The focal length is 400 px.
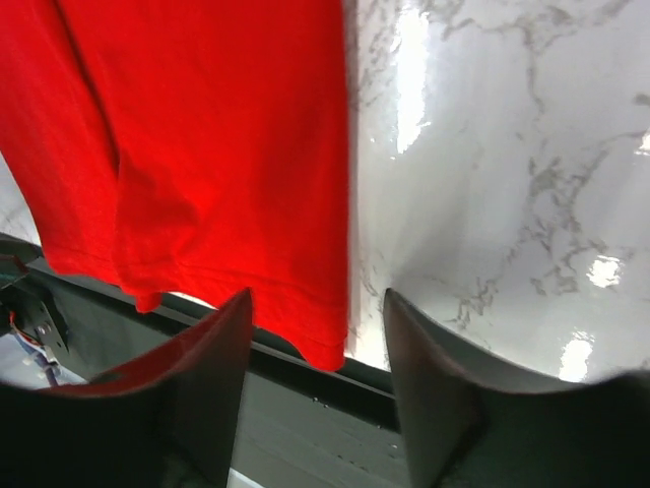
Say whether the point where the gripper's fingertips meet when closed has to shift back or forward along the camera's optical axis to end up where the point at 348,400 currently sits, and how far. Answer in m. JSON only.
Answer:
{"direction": "forward", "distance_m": 0.049}

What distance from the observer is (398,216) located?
0.134 m

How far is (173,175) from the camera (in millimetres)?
175

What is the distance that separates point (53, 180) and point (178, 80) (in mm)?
138

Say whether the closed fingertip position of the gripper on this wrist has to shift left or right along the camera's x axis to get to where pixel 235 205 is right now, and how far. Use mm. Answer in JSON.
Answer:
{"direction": "left", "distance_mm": 34}

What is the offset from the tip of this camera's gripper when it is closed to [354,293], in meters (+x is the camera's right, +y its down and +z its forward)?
(0.015, -0.001, 0.011)

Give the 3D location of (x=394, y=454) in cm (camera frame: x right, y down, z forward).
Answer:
(3.5, 10.2, 19.2)

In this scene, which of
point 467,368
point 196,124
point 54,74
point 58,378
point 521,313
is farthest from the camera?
point 58,378

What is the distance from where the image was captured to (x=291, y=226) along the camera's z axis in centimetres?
15.3

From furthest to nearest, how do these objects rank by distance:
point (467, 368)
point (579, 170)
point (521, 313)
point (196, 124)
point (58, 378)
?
point (58, 378)
point (196, 124)
point (521, 313)
point (579, 170)
point (467, 368)

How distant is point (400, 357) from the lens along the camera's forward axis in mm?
120

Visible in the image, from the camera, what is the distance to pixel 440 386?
8.0cm

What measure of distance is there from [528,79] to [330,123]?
5.7 cm

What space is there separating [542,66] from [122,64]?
15.4 cm

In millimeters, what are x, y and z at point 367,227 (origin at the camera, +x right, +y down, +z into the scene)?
(16, -6, 142)

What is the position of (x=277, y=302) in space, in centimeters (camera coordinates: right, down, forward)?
(-2.0, 2.5, 17.4)

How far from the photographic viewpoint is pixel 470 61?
0.334 ft

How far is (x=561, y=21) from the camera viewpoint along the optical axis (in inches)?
3.51

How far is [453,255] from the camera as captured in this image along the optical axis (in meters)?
0.130

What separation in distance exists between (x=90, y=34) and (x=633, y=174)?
197 mm

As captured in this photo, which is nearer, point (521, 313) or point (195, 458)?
point (195, 458)

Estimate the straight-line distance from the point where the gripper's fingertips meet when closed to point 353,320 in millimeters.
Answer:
26

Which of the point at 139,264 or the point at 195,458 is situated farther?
the point at 139,264

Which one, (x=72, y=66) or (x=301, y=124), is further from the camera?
(x=72, y=66)

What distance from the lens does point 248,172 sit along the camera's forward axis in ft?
0.504

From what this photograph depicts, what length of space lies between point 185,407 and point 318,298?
0.281 ft

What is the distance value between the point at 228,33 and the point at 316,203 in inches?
2.50
